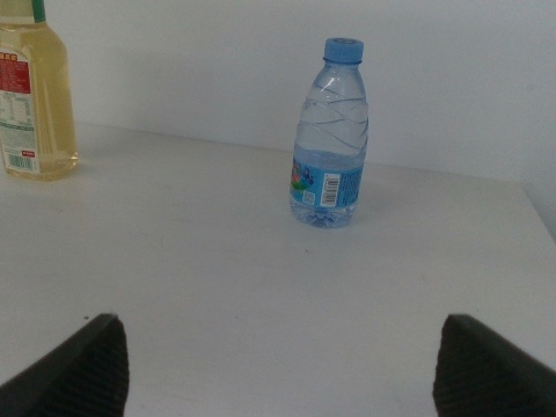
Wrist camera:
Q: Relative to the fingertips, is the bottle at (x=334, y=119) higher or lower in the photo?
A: higher
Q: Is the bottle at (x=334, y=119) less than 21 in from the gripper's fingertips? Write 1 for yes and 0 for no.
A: 1
